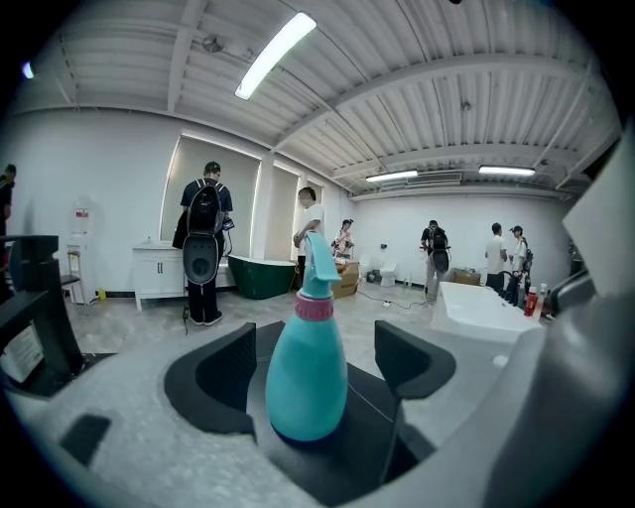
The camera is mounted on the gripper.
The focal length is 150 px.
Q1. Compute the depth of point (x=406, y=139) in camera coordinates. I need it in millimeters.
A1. 2105 millimeters

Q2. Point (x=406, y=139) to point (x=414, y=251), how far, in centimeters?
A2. 280.0 centimeters

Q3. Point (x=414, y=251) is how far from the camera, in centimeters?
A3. 370.5 centimeters

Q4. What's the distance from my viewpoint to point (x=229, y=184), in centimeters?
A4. 237.0 centimeters

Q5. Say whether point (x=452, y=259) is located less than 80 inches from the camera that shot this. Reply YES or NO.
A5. NO

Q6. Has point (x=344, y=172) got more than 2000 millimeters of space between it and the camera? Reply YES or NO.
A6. YES

